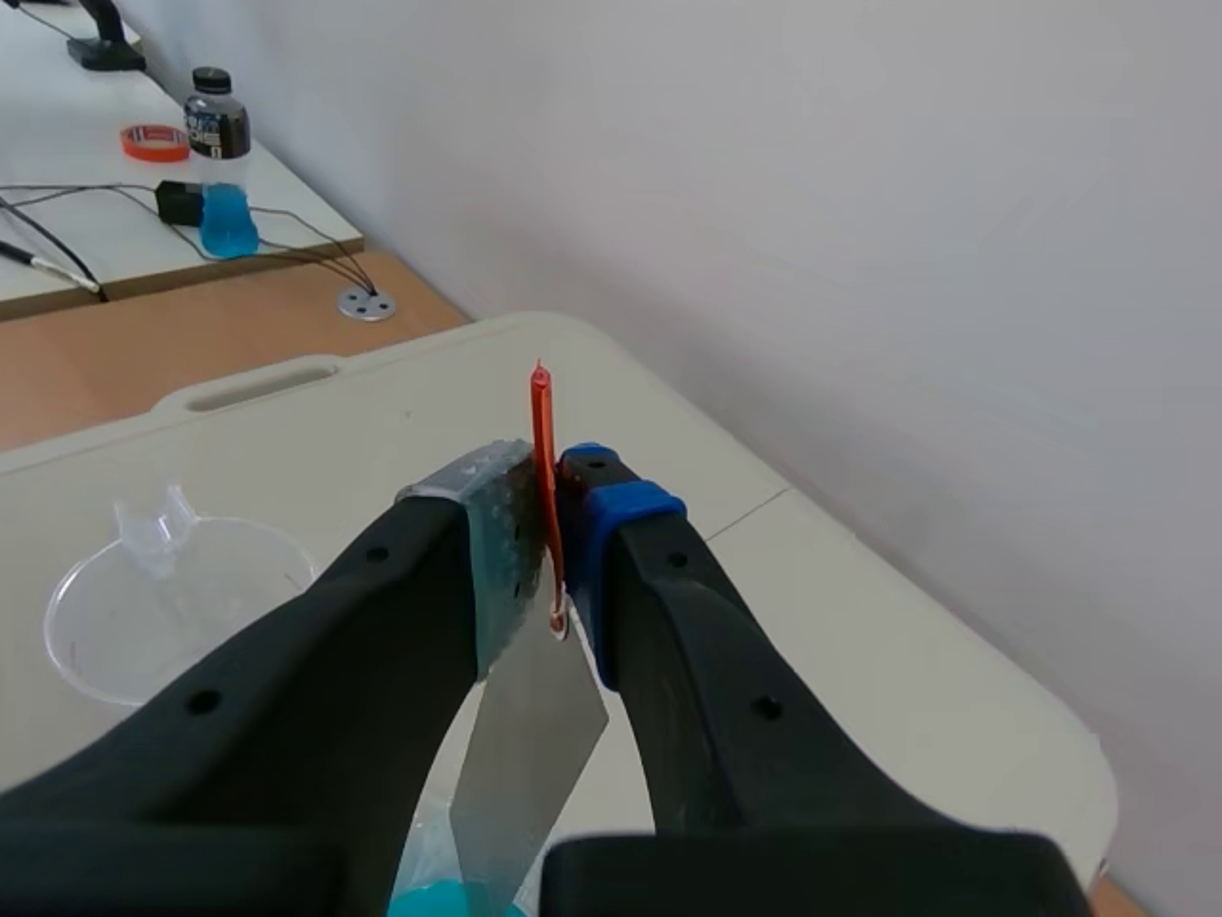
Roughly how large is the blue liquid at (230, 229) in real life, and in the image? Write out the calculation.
True size ≈ 9.0 cm
Edges: (230, 184), (230, 256)
Size in pixels = 256 - 184 = 72 px
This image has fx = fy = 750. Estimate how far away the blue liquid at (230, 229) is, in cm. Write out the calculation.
Depth = focal length * true size / size in pixels = 750 * 9.0 / 72 = 93.8 cm
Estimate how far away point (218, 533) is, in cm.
31.9
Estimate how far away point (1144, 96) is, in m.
0.441
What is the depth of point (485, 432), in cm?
52.4
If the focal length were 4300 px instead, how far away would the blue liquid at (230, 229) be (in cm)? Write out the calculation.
Depth = focal length * true size / size in pixels = 4300 * 9.0 / 72 = 537.5 cm
